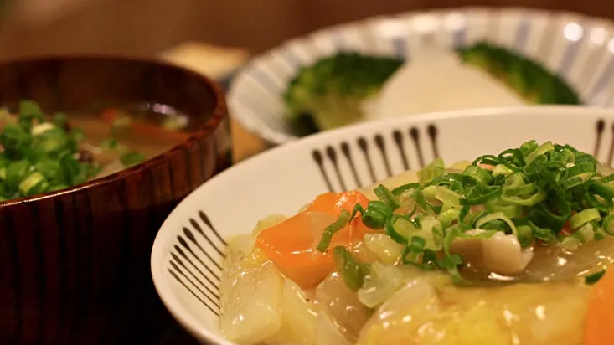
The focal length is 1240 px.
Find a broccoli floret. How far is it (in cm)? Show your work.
Position in the image: (520, 74)
Edge pixels: (460, 48), (580, 103)
Apparent size = sqrt((580 - 460)^2 + (103 - 48)^2) = 132 px
Physical size: about 5.2 cm
Depth = focal length * physical size / apparent size = 1240 * 5.2 / 132 = 48.8 cm
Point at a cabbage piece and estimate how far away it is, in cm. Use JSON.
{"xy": [472, 335], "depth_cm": 24.5}
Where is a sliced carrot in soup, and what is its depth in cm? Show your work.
Position in the image: (307, 237)
Edge pixels: (276, 266), (363, 196)
Apparent size = sqrt((363 - 276)^2 + (266 - 196)^2) = 112 px
Physical size: about 2.6 cm
Depth = focal length * physical size / apparent size = 1240 * 2.6 / 112 = 28.8 cm
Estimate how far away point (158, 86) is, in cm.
38.4
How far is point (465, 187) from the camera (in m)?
0.284
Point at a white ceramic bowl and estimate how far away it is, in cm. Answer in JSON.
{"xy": [520, 31], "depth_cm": 54.9}
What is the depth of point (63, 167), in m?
0.331
